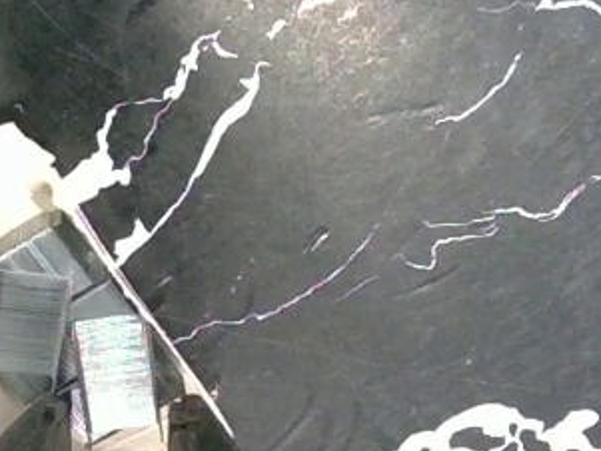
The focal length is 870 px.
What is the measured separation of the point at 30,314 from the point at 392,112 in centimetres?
6.6

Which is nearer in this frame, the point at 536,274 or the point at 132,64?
the point at 132,64

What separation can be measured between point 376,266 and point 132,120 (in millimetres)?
50

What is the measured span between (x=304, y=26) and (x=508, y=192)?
0.046 metres

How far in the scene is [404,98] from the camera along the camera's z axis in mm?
143

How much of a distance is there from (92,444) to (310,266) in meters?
0.049

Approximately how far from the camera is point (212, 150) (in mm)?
139

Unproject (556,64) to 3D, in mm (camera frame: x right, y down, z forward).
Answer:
(39, -25, 146)

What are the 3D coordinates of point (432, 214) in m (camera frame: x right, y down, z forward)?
(0.021, -0.002, 0.153)

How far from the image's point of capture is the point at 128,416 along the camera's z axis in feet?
0.474

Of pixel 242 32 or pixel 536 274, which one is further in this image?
pixel 536 274

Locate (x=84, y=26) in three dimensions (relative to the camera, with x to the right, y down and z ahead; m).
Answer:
(-0.032, -0.029, 0.127)

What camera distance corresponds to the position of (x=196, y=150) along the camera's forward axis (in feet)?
0.453

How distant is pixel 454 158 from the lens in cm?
14.9

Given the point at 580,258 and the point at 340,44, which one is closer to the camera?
the point at 340,44

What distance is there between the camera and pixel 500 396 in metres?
0.173

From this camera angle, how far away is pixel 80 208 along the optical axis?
13.7 cm

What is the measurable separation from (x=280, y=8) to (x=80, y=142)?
0.118 feet

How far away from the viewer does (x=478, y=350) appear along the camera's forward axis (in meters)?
0.167

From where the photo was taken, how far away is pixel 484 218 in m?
0.155
